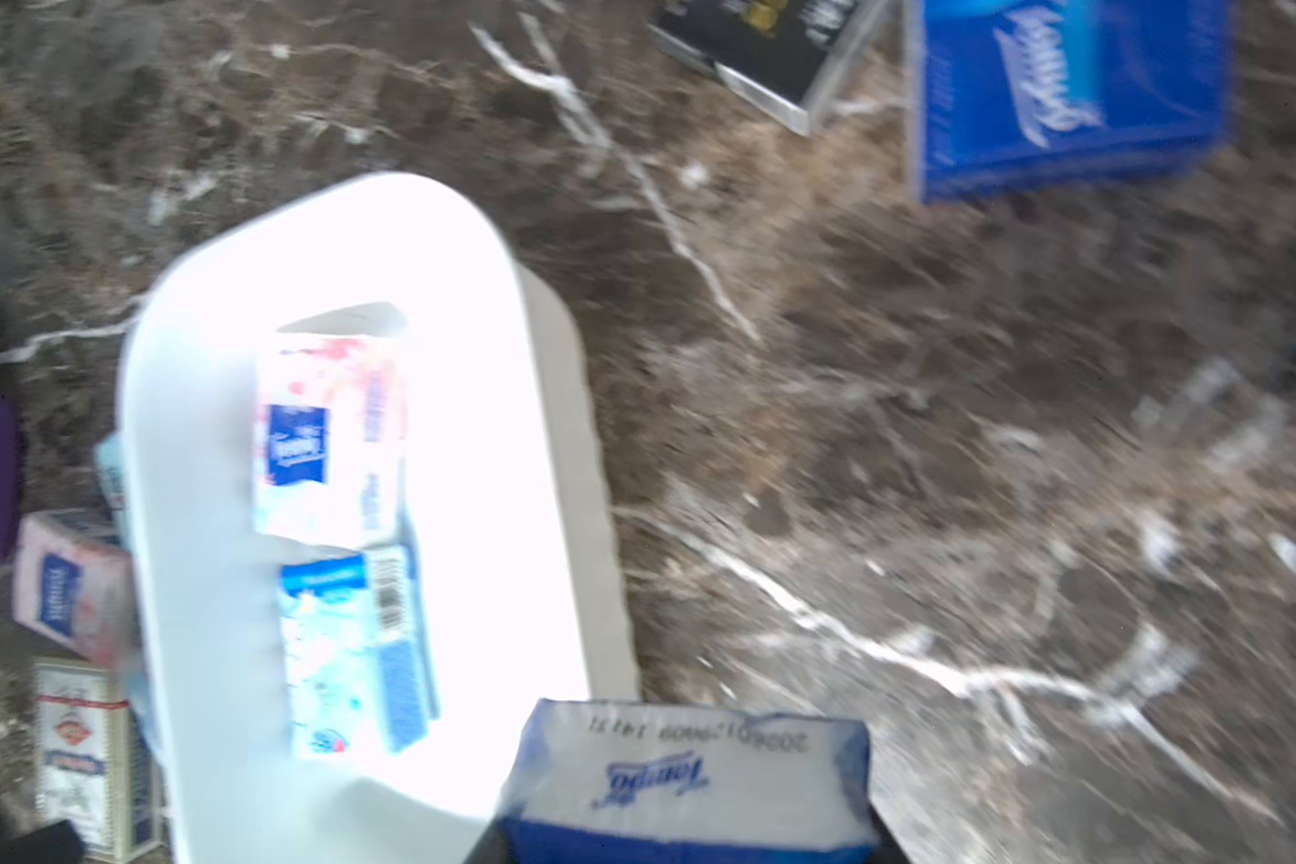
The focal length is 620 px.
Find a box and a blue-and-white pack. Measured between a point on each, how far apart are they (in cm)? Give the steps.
Box: at (775, 6), depth ≈ 19.4 cm
Blue-and-white pack: at (684, 821), depth ≈ 6.6 cm
Gap in the image plane ≈ 17.1 cm
Depth gap = 19.4 − 6.6 = 12.8 cm
Total distance = √(gap in the image plane² + depth gap²) = √(17.1² + 12.8²) = 21.4 cm
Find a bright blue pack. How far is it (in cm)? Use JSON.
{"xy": [1067, 52], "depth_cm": 16.5}
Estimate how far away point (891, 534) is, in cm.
20.4
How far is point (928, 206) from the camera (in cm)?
20.1
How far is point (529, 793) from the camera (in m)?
0.071
